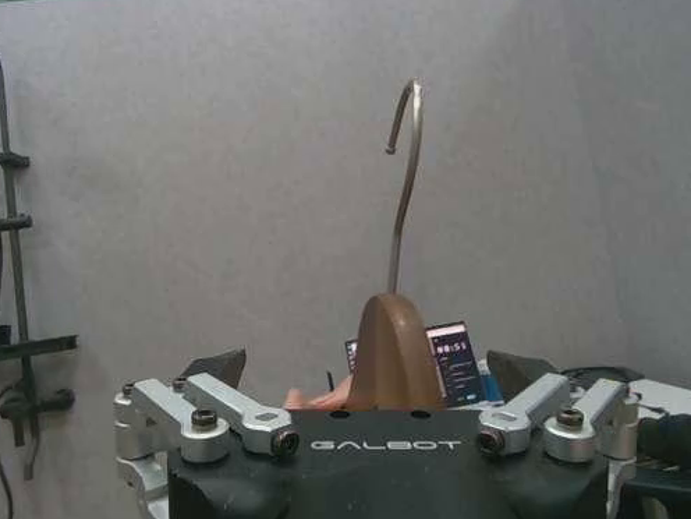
Input: I'd like the distance from the camera to the spot at pixel 644,18. Answer in a sentence.
Output: The image puts the spot at pixel 644,18 at a depth of 1.43 metres.
Input: Of the spot at pixel 36,440 and the spot at pixel 361,2, which has the smaller depth? Answer in a sentence.
Output: In the depth comparison of the spot at pixel 36,440 and the spot at pixel 361,2, the closer one is the spot at pixel 36,440.
Input: Please tell me the depth of the spot at pixel 105,296 as seen from the camera. Answer in a sentence.
Output: Seen from the camera, the spot at pixel 105,296 lies at a depth of 1.61 metres.
Input: Which is farther out, the spot at pixel 571,117 or the spot at pixel 619,46? Answer in a sentence.
Output: Of the pair the spot at pixel 571,117 and the spot at pixel 619,46, the one farther out is the spot at pixel 571,117.
Input: Could you estimate how far the spot at pixel 224,152 is from the camera? Answer in a sentence.
Output: The estimated depth of the spot at pixel 224,152 from the camera is 1.67 metres.
Input: distance the spot at pixel 619,46 and the spot at pixel 105,296
Answer in a sentence.
Output: A string stretched from the spot at pixel 619,46 to the spot at pixel 105,296 would measure 1.67 metres.
Input: need distance the spot at pixel 571,117 to the spot at pixel 361,2
Answer in a sentence.
Output: Measured in 3D, the distance from the spot at pixel 571,117 to the spot at pixel 361,2 is 0.79 metres.
Input: Please compute the straight-line distance between the spot at pixel 224,152 and the spot at pixel 36,440. Answer in a sentence.
Output: The vector from the spot at pixel 224,152 to the spot at pixel 36,440 has a length of 0.97 metres.
